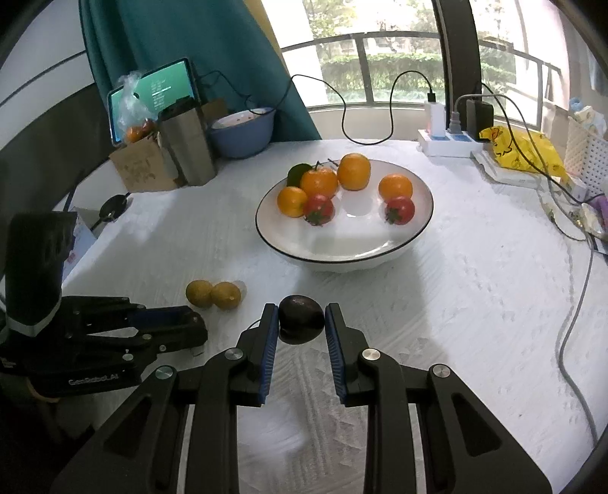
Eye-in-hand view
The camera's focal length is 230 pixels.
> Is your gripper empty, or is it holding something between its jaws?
Your gripper is holding a dark, rounded object between its jaws.
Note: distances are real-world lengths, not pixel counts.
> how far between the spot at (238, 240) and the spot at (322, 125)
Looks like 1864 mm.
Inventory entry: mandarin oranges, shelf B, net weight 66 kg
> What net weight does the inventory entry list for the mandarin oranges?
The entry lists a net weight of 66 kg.
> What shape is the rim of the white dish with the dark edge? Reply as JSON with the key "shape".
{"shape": "round"}
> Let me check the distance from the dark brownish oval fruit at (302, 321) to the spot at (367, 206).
Straight line: 167 mm.
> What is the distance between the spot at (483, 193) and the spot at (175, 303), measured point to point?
They're about 376 mm apart.
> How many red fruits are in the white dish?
Two red fruits
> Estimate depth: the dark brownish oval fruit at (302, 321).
It's 113 mm away.
